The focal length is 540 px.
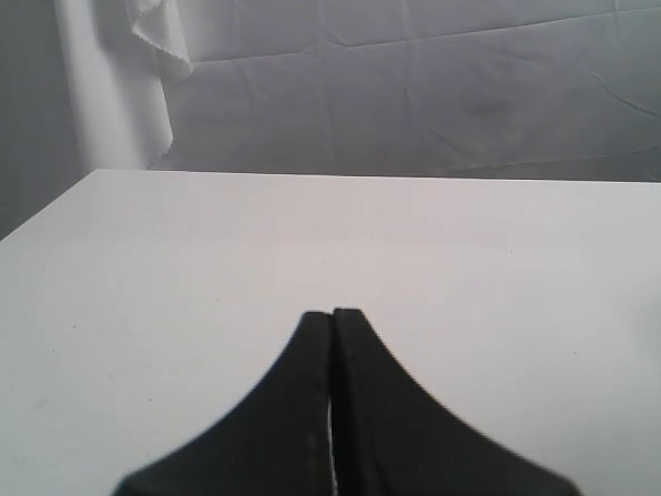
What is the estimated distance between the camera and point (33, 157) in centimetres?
94.1

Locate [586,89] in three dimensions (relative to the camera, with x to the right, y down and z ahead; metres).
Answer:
(0.416, -0.259, 0.890)

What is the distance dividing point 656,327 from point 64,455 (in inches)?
16.36

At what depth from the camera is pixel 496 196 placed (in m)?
0.61

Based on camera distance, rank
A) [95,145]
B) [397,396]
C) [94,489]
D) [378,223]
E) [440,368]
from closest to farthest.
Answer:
[397,396], [94,489], [440,368], [378,223], [95,145]

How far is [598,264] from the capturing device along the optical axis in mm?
488

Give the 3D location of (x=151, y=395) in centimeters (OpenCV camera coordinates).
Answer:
(-12.1, 10.0, 37.6)

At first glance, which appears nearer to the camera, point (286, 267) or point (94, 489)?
point (94, 489)

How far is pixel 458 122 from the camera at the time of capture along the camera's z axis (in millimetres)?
919

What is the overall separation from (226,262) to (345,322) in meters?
0.42

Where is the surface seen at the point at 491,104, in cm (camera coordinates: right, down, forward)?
(26.8, -23.8, 90.4)

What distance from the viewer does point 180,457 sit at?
0.202ft

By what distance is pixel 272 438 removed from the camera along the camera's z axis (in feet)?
0.23

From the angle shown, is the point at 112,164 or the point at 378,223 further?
the point at 112,164

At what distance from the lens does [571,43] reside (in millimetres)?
854

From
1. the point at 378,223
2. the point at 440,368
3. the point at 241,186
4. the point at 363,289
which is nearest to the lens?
the point at 440,368

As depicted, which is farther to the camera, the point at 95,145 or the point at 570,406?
the point at 95,145

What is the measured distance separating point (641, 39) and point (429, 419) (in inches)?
38.02

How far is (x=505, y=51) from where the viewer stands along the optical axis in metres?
0.86

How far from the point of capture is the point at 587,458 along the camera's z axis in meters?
0.32

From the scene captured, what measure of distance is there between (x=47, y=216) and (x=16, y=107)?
1.335 ft

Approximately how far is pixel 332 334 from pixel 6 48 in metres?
0.96

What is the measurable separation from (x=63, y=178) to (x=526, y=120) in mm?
799
